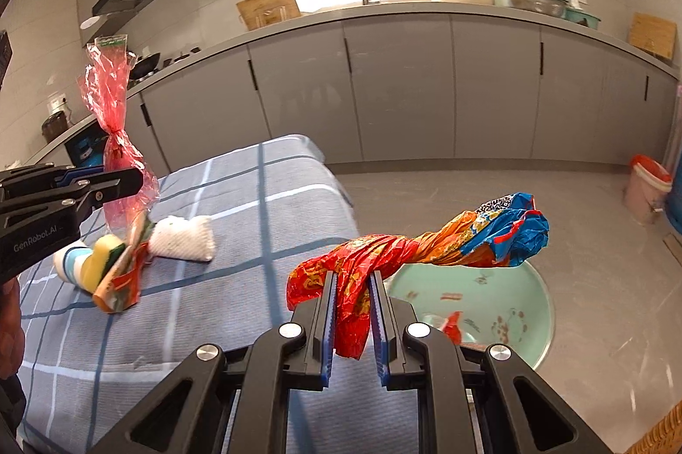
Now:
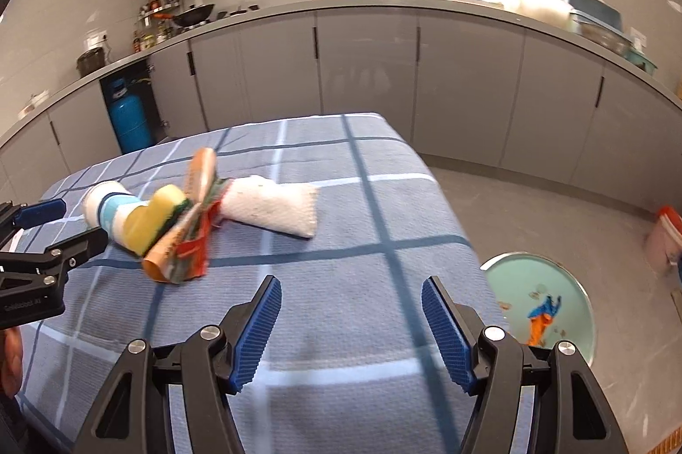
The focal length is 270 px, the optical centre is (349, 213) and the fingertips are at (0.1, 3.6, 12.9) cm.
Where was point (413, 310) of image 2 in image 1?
[278, 312]
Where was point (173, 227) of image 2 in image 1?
[112, 268]
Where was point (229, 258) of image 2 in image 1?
[155, 287]
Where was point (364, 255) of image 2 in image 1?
[248, 269]
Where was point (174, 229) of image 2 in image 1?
[112, 269]
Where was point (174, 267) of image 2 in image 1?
[117, 300]
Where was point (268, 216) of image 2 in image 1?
[177, 248]
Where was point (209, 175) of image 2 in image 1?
[140, 222]
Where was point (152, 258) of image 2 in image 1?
[98, 293]
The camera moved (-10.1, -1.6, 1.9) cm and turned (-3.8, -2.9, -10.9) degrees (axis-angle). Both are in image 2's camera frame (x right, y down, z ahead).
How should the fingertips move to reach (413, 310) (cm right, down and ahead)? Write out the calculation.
Same point in image 1: (278, 312)
Lens distortion: too large to triangulate
Depth by eye ≈ 17.7 cm
Right of the camera ≈ 4.4 cm
Down from the camera ≈ 6.8 cm
Offset = (right, down, depth) − fingertips = (4.4, 6.8, 17.7) − (0.1, 3.6, 12.9) = (4.3, 3.2, 4.8) cm
Between the fingers? no
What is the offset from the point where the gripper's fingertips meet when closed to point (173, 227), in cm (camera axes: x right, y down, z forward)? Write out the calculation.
Same point in image 1: (112, 268)
Lens distortion: too large to triangulate
Depth by eye ≈ 20.2 cm
Right of the camera ≈ -15.6 cm
Down from the camera ≈ 1.3 cm
Offset = (right, down, depth) − fingertips = (-15.6, 1.3, 20.2) − (0.1, 3.6, 12.9) = (-15.7, -2.3, 7.3) cm
Between the fingers? no
